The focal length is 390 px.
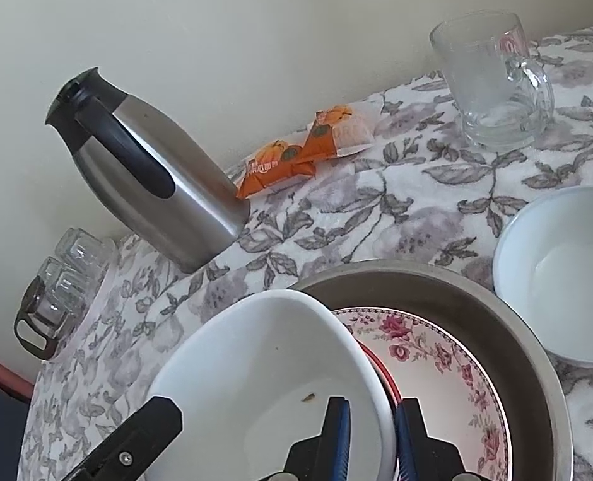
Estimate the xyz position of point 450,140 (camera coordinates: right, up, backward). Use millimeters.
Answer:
(144, 102, -349)

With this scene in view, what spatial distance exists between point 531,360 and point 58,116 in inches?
17.67

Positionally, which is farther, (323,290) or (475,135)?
(475,135)

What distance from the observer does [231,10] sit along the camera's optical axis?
46.1cm

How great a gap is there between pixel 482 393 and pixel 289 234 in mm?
268

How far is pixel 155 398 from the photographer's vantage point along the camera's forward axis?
14.1 centimetres

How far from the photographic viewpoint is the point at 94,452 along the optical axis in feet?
0.346

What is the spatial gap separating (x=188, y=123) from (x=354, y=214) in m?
0.356

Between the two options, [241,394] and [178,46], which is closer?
[241,394]

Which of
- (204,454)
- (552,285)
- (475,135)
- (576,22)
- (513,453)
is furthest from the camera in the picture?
(576,22)

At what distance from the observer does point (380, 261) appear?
0.750 feet

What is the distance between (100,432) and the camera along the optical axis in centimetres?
39.9

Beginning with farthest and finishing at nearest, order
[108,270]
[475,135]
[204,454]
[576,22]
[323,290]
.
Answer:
1. [108,270]
2. [576,22]
3. [475,135]
4. [323,290]
5. [204,454]

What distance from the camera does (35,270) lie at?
32.43 inches

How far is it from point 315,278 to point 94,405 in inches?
14.90

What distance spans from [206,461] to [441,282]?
5.91 inches

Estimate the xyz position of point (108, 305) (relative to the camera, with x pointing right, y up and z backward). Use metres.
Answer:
(-0.319, -0.094, -0.591)

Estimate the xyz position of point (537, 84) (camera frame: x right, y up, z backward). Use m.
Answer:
(0.165, 0.123, -0.226)

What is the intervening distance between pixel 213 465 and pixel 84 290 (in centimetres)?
57.2

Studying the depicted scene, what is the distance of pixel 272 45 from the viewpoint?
497mm

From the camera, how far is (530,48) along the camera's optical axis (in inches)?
15.51

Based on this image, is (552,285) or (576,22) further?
(576,22)

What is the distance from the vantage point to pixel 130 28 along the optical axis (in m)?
0.472
